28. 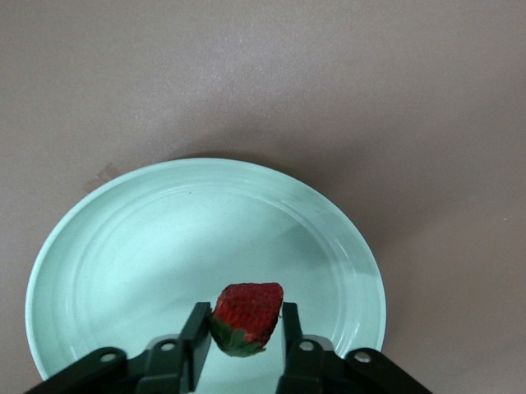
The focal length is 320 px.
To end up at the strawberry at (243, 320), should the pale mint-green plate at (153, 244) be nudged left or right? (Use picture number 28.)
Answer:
right
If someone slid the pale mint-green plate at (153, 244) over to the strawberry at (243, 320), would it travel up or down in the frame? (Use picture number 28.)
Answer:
down
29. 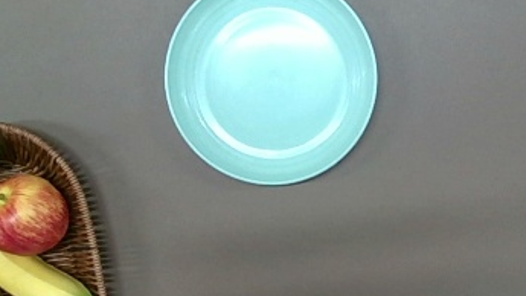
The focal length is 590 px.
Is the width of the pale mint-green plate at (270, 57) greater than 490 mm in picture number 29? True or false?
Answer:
False
